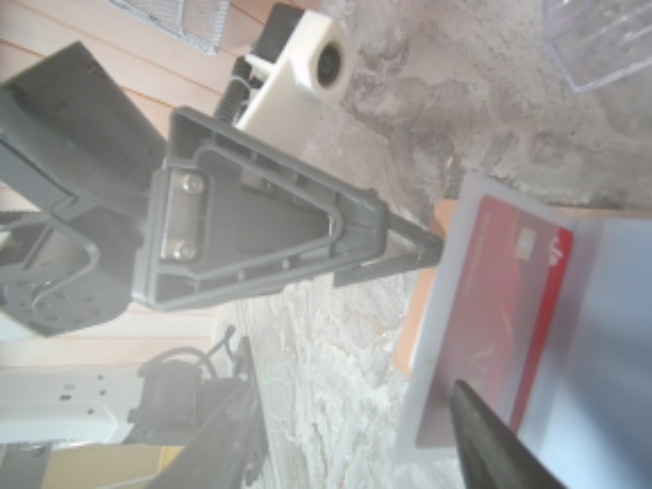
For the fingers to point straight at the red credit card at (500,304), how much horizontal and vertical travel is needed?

5.4 cm to the right, 2.2 cm up.

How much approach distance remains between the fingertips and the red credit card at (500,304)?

1.9 cm.

